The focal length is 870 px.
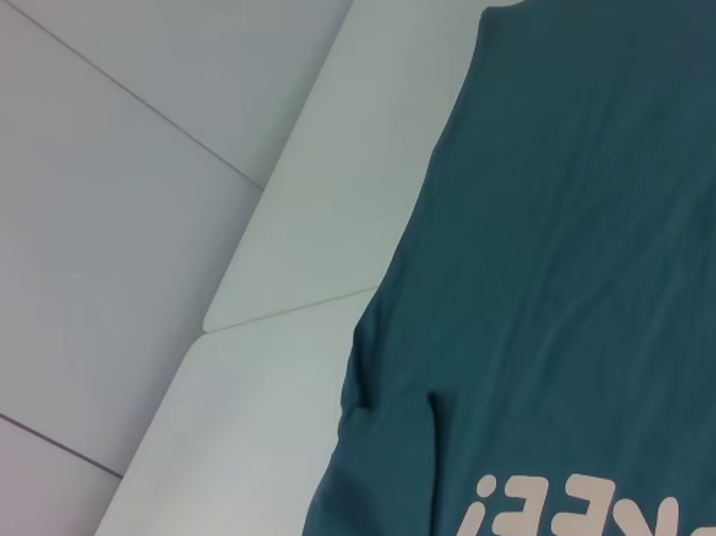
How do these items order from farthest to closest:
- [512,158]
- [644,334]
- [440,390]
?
[512,158] → [440,390] → [644,334]

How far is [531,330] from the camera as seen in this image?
0.538m

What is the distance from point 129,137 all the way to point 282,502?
540 mm

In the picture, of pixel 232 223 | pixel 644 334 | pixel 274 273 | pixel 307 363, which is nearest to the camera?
pixel 644 334

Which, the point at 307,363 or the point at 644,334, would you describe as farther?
the point at 307,363

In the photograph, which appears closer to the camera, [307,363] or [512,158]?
[512,158]

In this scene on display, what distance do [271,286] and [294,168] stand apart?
0.665 feet

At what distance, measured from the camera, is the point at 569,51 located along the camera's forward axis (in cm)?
68.8

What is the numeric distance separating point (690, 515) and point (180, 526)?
49.1 centimetres

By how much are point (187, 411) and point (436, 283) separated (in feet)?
1.183

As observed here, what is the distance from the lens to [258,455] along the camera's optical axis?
72.2 centimetres

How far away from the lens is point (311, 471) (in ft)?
2.114

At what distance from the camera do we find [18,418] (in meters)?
0.918

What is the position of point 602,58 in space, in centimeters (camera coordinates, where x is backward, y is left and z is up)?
(-64.3, -17.8, 15.3)

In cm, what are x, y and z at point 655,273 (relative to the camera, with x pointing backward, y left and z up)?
(-48.3, -16.2, -0.3)

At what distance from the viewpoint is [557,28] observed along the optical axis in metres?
0.724

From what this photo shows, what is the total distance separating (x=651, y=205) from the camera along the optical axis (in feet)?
1.695

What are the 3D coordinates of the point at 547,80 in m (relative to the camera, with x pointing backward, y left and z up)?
(-0.690, -0.149, 0.148)

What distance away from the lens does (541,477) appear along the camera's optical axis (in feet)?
1.534

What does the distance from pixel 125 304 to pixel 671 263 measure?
2.222 feet

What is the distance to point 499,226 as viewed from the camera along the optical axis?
629mm

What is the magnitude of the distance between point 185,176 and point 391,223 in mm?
386
